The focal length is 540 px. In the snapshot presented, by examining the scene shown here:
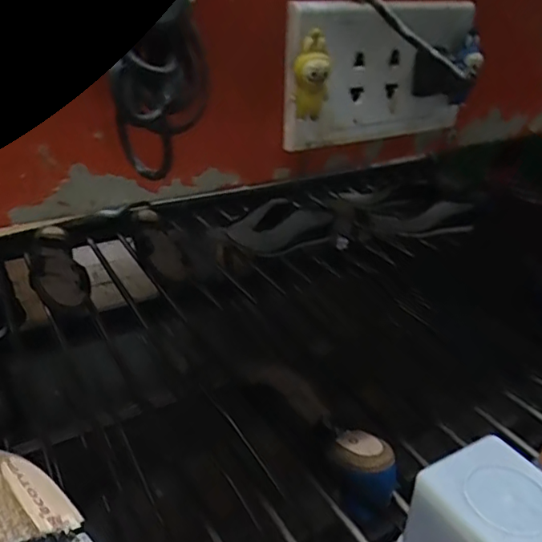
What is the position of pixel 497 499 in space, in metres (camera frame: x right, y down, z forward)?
(0.177, 0.179, 0.424)

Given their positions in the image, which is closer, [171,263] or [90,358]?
[90,358]

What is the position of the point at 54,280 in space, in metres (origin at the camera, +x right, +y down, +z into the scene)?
(-0.370, 0.016, 0.927)

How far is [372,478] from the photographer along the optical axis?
1.841 ft

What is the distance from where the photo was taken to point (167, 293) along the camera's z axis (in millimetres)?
1007

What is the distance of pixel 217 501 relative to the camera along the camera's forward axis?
2.991 ft

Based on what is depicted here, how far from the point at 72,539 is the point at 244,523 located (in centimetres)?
70.9

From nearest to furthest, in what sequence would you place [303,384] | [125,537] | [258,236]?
1. [303,384]
2. [125,537]
3. [258,236]

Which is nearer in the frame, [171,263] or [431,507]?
[431,507]

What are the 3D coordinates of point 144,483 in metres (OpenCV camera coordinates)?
(-0.212, 0.356, 0.907)

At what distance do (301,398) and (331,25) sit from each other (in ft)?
1.57

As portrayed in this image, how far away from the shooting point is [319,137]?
0.28 meters

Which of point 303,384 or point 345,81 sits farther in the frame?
point 303,384

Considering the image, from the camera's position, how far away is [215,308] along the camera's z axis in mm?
981

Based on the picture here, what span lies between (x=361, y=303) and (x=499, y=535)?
2.646ft

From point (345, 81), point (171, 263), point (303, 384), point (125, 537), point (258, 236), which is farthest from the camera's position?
point (258, 236)

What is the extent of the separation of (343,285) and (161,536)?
1.940 feet

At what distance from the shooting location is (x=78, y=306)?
0.93m

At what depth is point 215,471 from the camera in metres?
0.94

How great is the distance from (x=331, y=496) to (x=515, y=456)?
9.13 inches

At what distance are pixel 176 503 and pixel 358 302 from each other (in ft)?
1.82

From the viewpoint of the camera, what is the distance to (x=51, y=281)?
3.032ft

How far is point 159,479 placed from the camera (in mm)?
926
